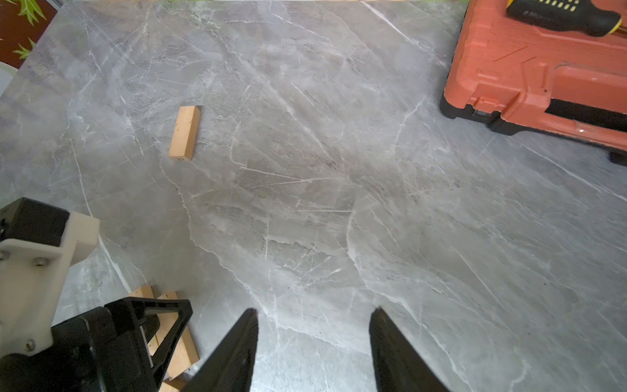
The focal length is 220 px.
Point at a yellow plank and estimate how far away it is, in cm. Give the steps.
Position in the image: (186, 128)
Endpoints: (179, 160), (190, 106)
Size in pixels = sqrt((190 - 179)**2 + (160 - 106)**2) = 55 px
Physical size ~ 7.8 cm
Depth = focal length * physical size / size in pixels = 220 * 7.8 / 55 = 31.2 cm
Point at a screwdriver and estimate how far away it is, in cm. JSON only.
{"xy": [558, 15], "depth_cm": 21.6}
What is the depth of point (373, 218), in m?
0.252
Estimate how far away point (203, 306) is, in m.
0.245
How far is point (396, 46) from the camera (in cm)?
32.2
